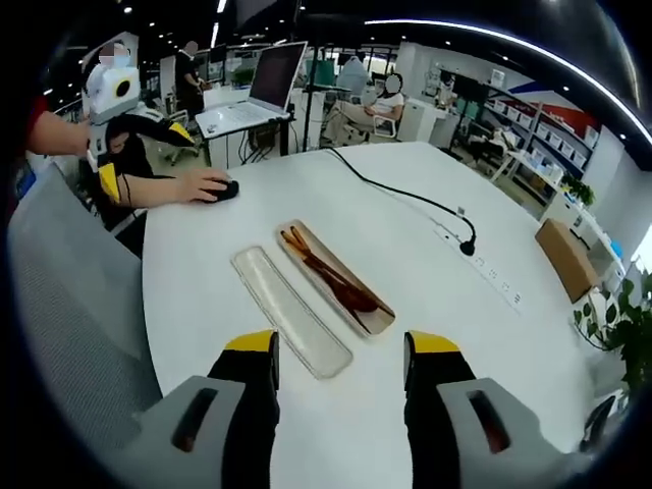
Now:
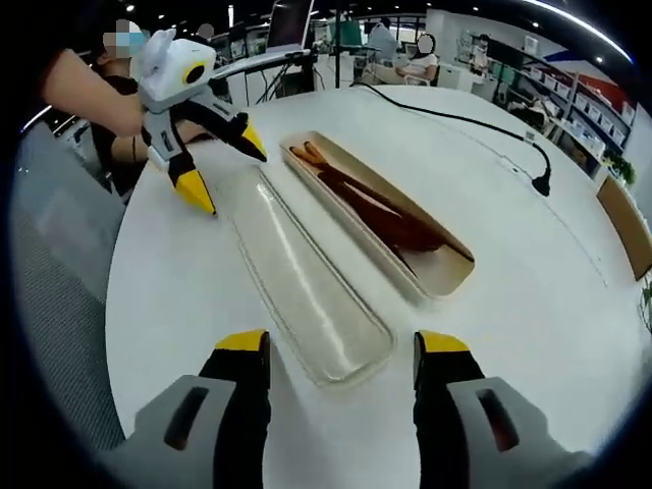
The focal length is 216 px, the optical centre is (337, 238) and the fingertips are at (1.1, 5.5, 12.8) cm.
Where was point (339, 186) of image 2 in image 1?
[320, 271]
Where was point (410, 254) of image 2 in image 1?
[359, 312]
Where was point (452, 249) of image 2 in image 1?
[383, 310]
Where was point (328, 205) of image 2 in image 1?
[311, 279]
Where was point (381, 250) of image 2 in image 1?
[344, 311]
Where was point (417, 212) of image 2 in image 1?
[365, 290]
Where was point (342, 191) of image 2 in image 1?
[322, 273]
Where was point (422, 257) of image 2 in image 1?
[366, 314]
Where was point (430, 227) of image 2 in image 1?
[371, 298]
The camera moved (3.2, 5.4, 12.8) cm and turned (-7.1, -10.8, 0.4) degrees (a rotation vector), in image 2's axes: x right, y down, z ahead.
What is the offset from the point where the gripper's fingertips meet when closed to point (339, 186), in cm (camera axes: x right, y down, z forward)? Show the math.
Match in image 1: (320, 271)
Lens distortion: small
Without the rotation = (320, 271) rotated by (7.1, 10.8, -0.4) degrees = (361, 244)
Parallax in y = 244 - 186 = 58 px
Pixels from centre = 244 - 238 = 6 px
Depth = (focal length × move down - pixels from centre × move ahead) / parallax = (216 × 5.4 - 6 × 12.8) / 58 = (1166.4 - 76.8) / 58 = 1089.6 / 58 = 18.8 cm
Right of the camera = (x - centre x) × depth / focal length = (339 - 337) × 18.8 / 216 = 0.2 cm
Down from the camera = (y - centre y) × depth / focal length = (186 - 238) × 18.8 / 216 = -4.5 cm
Offset = (right, down, depth) - fingertips = (0.2, -4.5, 18.8) - (1.1, 5.5, 12.8) = (-0.9, -10.0, 6.0) cm
Would the fingertips close on that exact spot? no
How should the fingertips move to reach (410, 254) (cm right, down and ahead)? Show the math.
Match in image 1: (359, 312)
Lens distortion: too large to triangulate
Depth ≈ 14.3 cm
Right of the camera ≈ 5.0 cm
Down from the camera ≈ 1.1 cm
Offset = (right, down, depth) - fingertips = (5.0, 1.1, 14.3) - (1.1, 5.5, 12.8) = (3.9, -4.4, 1.5) cm
Would the fingertips close on that exact spot? no
